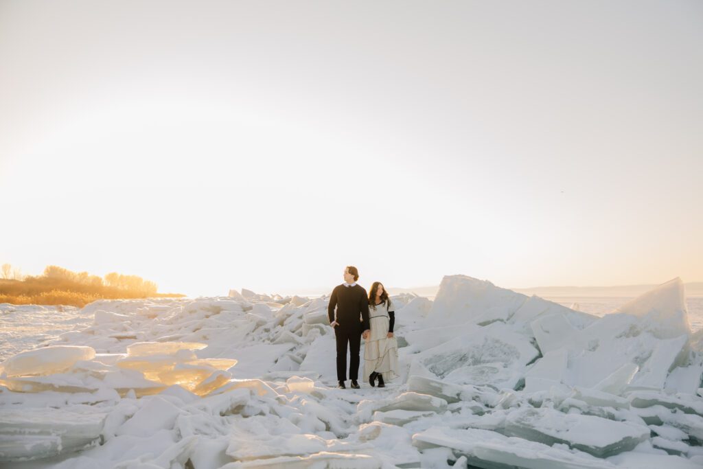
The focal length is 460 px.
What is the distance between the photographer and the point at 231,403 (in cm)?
370

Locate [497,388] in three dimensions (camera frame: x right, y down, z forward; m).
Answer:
(1.61, 1.69, 5.04)

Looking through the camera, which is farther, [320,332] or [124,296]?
[124,296]

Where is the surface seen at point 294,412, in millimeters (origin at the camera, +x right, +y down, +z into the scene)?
(-487, 1511, 3885)

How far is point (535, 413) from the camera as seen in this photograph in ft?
12.4

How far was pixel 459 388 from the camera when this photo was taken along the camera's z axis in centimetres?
453

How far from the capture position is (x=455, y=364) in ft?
19.5

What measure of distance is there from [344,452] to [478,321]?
4225 mm

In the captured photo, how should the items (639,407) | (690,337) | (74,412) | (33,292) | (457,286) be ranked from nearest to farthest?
(74,412) < (639,407) < (690,337) < (457,286) < (33,292)

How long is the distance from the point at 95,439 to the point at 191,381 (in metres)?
1.16

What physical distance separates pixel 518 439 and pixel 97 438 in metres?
2.95

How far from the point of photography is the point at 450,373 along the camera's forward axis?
570 cm

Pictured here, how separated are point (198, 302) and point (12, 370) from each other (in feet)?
22.1

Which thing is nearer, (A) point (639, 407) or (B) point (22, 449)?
(B) point (22, 449)

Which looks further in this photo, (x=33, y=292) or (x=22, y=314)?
(x=33, y=292)

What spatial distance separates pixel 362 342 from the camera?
717 centimetres

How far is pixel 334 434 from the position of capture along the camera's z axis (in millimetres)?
3777

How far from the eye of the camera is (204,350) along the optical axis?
7945 millimetres

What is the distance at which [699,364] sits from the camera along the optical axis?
5137 mm

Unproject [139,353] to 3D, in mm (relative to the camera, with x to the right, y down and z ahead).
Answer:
(-2039, 1140, 4387)

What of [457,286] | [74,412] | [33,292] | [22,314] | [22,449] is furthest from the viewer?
[33,292]

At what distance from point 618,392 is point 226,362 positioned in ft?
12.8

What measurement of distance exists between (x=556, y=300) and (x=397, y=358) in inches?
876
